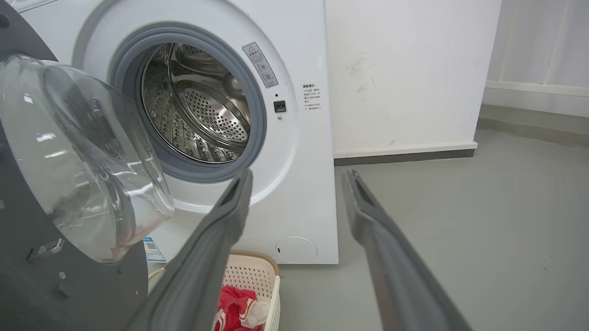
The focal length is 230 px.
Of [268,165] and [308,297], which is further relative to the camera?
[308,297]

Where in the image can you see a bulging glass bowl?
(78,156)

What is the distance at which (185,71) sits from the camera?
0.811 metres

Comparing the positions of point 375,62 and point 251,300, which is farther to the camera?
point 375,62

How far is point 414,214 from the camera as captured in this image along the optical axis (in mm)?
801

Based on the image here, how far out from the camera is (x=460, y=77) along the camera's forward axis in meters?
0.896

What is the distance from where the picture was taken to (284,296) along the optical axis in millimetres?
611

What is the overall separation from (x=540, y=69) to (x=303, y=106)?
1682 mm

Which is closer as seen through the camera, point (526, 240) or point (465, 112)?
point (526, 240)

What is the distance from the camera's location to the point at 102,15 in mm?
403

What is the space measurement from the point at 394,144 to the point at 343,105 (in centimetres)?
30.9

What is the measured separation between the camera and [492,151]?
1.065m

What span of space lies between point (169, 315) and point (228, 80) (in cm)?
84.4

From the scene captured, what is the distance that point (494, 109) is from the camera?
4.488 feet

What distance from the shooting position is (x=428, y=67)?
0.891m

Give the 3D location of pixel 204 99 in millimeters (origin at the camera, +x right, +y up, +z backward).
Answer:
(-324, 240, -850)

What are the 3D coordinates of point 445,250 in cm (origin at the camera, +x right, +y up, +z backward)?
(45.2, -25.6, -65.8)

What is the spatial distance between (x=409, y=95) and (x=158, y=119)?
96.4 centimetres
